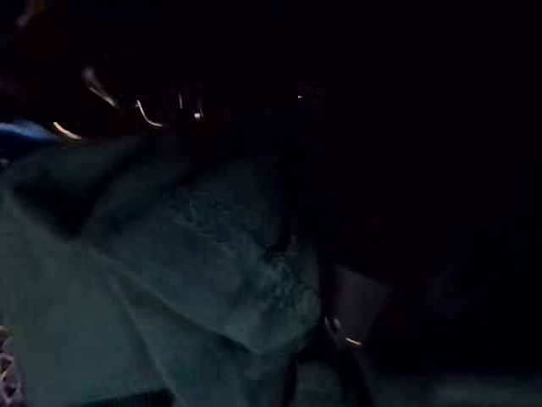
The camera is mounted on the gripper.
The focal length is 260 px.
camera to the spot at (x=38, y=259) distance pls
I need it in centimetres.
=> Roughly 7.4 centimetres from the viewpoint.
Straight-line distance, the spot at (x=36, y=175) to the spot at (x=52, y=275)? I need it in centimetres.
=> roughly 3.1 centimetres
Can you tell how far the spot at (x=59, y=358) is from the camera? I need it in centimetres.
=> The depth is 7.0 centimetres.
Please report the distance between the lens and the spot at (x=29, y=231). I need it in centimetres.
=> That's 7.4 centimetres.
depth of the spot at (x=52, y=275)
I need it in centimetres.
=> The camera is 7.4 centimetres from the spot at (x=52, y=275).
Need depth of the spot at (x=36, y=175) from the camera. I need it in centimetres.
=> It's roughly 7.8 centimetres from the lens.
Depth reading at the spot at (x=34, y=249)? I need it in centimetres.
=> 7.4 centimetres.
